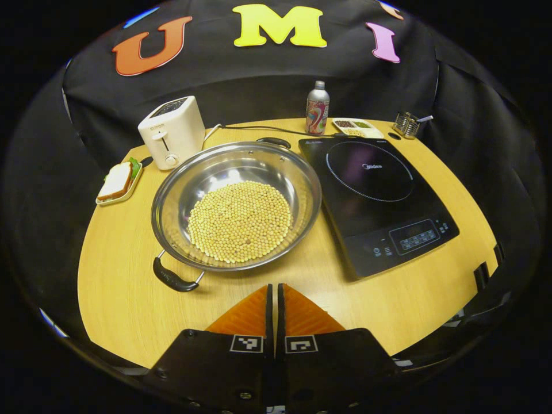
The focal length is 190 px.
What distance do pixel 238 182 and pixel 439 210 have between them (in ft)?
1.286

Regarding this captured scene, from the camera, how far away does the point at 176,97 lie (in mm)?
447

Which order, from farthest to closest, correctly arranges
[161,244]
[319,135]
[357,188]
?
1. [319,135]
2. [357,188]
3. [161,244]

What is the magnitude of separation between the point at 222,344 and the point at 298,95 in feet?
2.392

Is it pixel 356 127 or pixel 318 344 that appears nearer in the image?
pixel 318 344

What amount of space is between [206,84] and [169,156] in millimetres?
329

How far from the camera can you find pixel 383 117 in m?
0.660

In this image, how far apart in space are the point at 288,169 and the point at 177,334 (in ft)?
1.145

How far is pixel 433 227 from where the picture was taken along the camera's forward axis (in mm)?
221

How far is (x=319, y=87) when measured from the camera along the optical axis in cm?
36.2

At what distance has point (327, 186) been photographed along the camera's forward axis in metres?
0.288

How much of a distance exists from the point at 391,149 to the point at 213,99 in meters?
0.566

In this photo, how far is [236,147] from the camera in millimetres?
312

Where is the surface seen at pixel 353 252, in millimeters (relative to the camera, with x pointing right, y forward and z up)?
(97, 210, -65)

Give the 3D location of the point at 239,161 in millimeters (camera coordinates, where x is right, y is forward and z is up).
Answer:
(-68, 329, 97)

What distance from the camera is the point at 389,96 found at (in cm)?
55.8

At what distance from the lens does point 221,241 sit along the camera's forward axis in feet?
0.888

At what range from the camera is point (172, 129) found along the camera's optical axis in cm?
31.4

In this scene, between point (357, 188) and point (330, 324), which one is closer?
point (330, 324)

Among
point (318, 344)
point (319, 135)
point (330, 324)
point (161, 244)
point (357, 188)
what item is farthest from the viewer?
point (319, 135)

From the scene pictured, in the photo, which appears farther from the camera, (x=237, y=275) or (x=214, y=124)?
(x=214, y=124)

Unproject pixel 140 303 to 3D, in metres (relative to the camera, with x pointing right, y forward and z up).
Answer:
(-0.221, 0.196, -0.175)

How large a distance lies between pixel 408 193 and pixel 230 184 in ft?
1.107
